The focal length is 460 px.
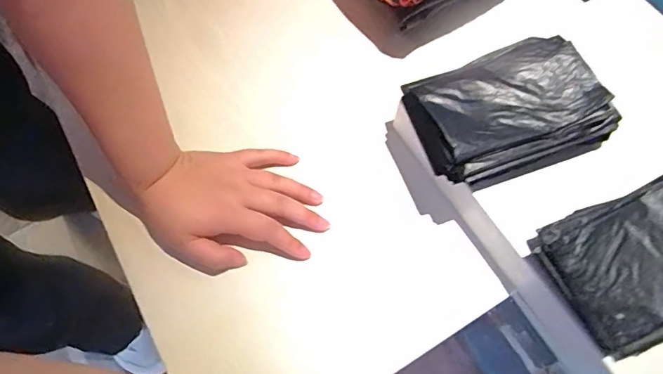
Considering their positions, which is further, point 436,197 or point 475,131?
point 436,197

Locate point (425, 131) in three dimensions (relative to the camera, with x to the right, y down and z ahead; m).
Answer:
(0.082, -0.048, 0.401)

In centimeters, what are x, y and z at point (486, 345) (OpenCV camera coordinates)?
(34.4, 35.2, 102.2)

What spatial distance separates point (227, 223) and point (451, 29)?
334mm

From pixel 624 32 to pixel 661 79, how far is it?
66 mm

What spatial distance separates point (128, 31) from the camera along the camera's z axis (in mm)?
346

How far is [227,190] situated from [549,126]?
0.925ft

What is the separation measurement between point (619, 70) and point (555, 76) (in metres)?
0.207

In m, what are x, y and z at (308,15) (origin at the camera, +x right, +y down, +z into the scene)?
(-0.027, -0.200, 0.538)

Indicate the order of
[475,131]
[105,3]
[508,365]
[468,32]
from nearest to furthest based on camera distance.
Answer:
[105,3] → [475,131] → [468,32] → [508,365]

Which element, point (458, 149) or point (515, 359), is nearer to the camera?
point (458, 149)

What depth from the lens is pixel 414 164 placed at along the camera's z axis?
0.457 metres

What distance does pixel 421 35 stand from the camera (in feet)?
1.679

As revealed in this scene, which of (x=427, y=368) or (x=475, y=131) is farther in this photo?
(x=427, y=368)

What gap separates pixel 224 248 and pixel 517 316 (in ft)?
2.748

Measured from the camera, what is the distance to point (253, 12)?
538mm

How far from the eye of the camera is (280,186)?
0.434 meters

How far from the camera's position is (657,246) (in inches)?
14.05

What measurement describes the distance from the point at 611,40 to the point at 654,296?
0.327m

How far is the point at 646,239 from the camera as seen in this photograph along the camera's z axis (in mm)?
359

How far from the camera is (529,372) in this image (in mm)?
999

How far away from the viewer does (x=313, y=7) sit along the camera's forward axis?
0.543 meters

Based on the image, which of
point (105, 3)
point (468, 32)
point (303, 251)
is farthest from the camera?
point (468, 32)
